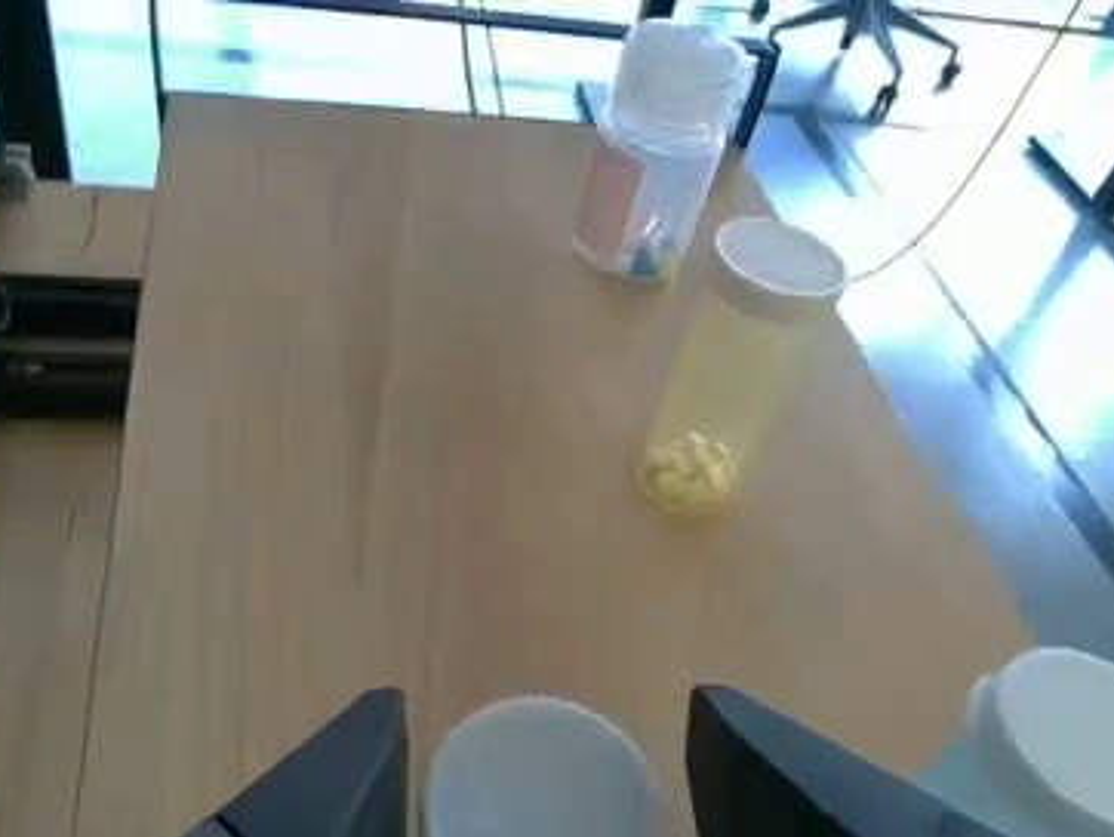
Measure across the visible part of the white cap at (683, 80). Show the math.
Physical span ~ 3.0 cm
Opposite edges: (620, 70), (744, 90)
Span in pixels = sqrt((744 - 620)**2 + (90 - 70)**2) = 126 px
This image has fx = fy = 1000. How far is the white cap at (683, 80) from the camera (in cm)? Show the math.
Depth = focal length * physical span / span in pixels = 1000 * 3.0 / 126 = 23.8 cm
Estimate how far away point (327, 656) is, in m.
0.18
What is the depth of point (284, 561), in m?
0.20
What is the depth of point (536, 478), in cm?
22.2
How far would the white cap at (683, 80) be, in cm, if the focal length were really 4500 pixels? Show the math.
Depth = focal length * physical span / span in pixels = 4500 * 3.0 / 126 = 107.1 cm
